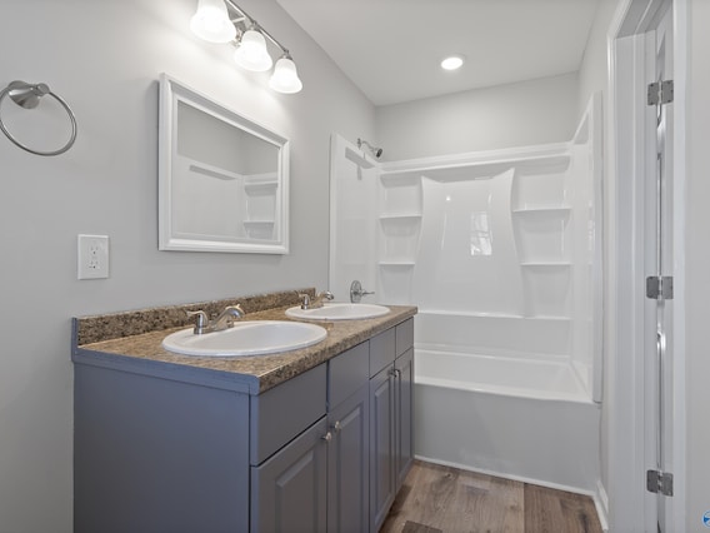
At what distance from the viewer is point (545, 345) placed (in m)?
2.67

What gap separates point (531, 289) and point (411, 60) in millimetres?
1856

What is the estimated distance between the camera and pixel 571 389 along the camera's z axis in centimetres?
222

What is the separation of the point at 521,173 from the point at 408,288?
4.22 ft

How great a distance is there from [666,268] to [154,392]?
1760mm

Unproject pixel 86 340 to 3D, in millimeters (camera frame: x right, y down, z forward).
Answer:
(-749, 208, 1050)

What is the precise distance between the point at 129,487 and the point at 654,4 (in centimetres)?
222

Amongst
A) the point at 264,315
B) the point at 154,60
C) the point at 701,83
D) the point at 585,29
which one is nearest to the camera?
the point at 701,83

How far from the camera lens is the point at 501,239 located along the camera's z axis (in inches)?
112

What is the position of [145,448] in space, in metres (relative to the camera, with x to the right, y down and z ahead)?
(-0.52, 0.45, 0.92)

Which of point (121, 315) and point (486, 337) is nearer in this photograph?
point (121, 315)

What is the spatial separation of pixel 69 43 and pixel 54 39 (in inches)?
1.4

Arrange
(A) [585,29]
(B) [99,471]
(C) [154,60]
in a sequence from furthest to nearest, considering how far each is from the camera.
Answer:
(A) [585,29], (C) [154,60], (B) [99,471]

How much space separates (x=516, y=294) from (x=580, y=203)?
0.81m

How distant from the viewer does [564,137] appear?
8.56 ft

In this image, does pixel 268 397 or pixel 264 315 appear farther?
pixel 264 315

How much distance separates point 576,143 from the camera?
7.90 ft

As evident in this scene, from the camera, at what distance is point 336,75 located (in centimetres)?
251

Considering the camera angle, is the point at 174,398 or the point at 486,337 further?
the point at 486,337

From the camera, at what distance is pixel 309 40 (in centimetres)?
217

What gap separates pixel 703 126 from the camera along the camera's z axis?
2.43 feet

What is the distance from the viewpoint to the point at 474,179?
9.64 feet

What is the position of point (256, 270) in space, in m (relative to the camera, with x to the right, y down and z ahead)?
(-0.46, 0.02, 1.74)
